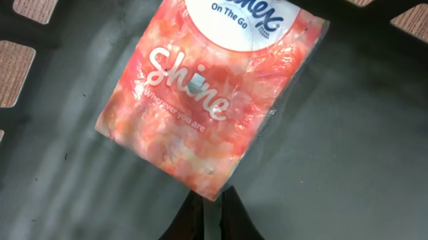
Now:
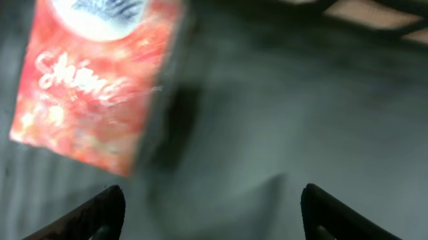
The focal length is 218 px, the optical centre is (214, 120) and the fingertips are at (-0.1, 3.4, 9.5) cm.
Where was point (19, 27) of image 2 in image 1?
[125, 13]
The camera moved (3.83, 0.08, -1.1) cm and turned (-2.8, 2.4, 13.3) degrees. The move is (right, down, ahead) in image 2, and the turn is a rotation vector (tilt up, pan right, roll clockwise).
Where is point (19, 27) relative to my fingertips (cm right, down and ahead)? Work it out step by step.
Same point in image 1: (125, 13)
Lens distortion: small
Without the rotation = (125, 13) rotated by (2.8, -2.4, -13.3) degrees = (87, 23)
Shift in x = 87 - 19 = 68 px
Pixels from centre = 87 - 214 = -127 px
Depth = (focal length * move right - pixels from centre * move ahead) / shift = (218 * 3.83 - (-127) * (-1.1)) / 68 = (834.94 - 139.7) / 68 = 695.24 / 68 = 10.2 cm
Right of the camera ~ -9.3 cm
Down from the camera ~ -4.5 cm
From the fingertips = (right, down, depth) - fingertips = (-9.3, -4.5, 10.2) - (-0.1, 3.4, 9.5) = (-9.2, -7.9, 0.7) cm
Is that point where the fingertips would close? no
